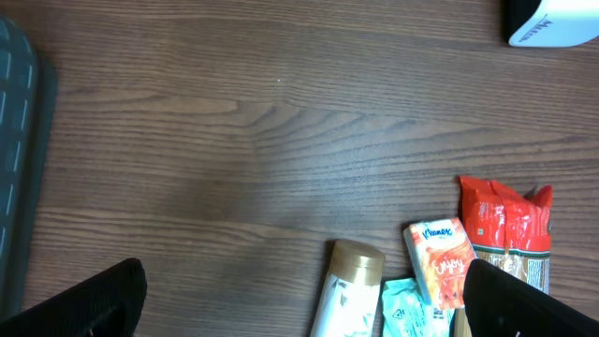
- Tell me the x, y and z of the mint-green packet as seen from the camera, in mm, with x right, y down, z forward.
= [106, 139, 279]
